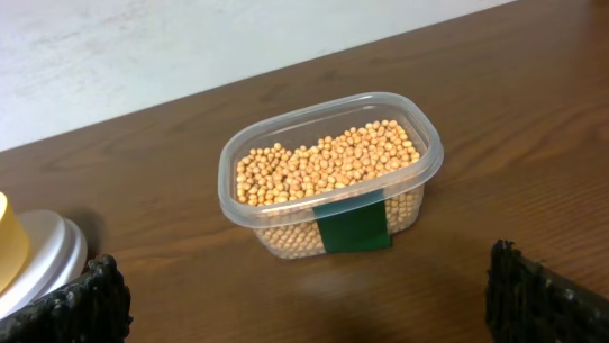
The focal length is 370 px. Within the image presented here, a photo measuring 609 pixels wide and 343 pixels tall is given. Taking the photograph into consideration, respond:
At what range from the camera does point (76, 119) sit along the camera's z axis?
58.6 centimetres

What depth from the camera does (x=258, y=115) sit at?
0.49 m

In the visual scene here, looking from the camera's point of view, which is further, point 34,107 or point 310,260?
point 34,107

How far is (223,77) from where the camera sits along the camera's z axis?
0.58m

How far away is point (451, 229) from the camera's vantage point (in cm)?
27.7

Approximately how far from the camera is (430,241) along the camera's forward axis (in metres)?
0.27

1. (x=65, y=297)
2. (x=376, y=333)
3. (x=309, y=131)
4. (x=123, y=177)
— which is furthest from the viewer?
(x=123, y=177)

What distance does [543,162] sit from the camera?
0.31 m

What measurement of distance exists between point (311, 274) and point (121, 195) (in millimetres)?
261

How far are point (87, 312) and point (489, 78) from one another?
461 millimetres

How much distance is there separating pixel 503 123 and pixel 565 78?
4.24 inches

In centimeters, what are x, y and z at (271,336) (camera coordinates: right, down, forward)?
(-2.2, 10.9, 24.4)

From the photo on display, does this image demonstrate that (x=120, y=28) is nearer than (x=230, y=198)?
No

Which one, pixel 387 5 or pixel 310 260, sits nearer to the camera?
pixel 310 260

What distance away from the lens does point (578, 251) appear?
0.24m

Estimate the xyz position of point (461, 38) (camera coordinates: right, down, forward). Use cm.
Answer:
(22.8, -19.3, 52.7)

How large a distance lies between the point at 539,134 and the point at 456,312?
0.658ft

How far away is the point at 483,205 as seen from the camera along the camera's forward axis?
11.32 inches

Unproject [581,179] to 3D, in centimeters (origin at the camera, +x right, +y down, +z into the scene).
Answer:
(21.5, 0.6, 28.4)

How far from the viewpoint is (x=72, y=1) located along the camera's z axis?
0.49 metres

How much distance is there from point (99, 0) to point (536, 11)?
0.64m

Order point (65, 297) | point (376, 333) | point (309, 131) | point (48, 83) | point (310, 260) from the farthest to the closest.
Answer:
point (48, 83) > point (309, 131) > point (310, 260) > point (376, 333) > point (65, 297)

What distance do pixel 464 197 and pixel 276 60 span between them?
0.39 m
